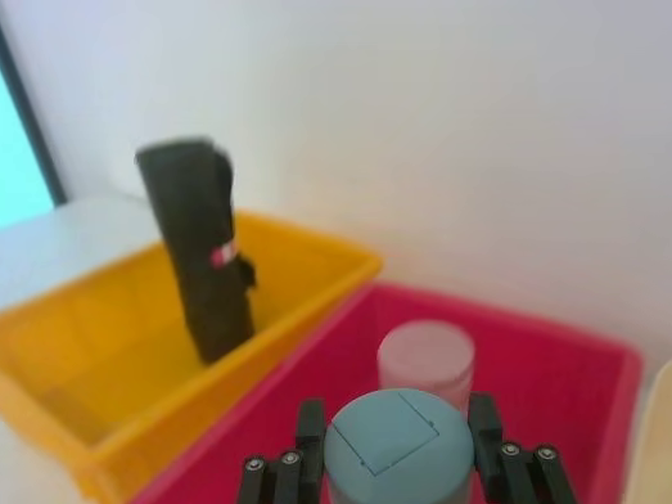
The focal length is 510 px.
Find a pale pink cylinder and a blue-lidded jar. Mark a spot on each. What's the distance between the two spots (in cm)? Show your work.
Pale pink cylinder: at (424, 364), depth ~ 25.5 cm
Blue-lidded jar: at (393, 450), depth ~ 15.4 cm
Gap across the image ~ 2.4 cm
Depth gap = 25.5 - 15.4 = 10.1 cm
Distance = sqrt(gap across the image**2 + depth gap**2) = sqrt(2.4**2 + 10.1**2) = 10.4 cm
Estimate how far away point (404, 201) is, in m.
0.417
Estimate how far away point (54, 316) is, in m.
0.352
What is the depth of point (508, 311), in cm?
31.4
